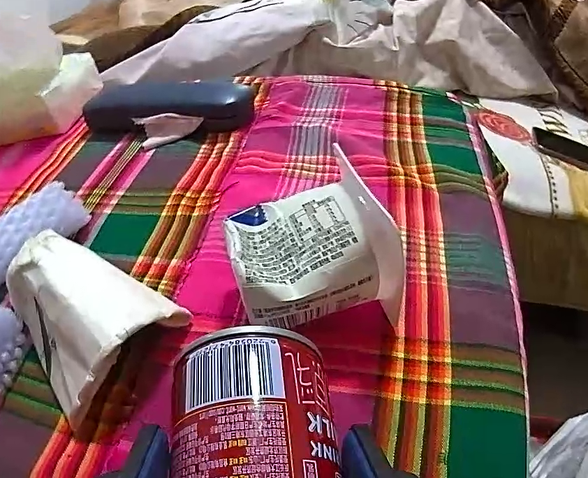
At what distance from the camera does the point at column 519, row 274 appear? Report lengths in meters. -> 0.498 m.
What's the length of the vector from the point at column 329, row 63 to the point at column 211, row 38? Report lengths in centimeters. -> 16.4 cm.
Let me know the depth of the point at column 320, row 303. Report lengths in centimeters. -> 15.4 cm.
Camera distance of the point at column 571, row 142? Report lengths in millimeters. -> 544 mm.
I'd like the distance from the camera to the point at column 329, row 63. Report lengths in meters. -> 0.569 m.
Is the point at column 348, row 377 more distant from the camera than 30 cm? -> No.
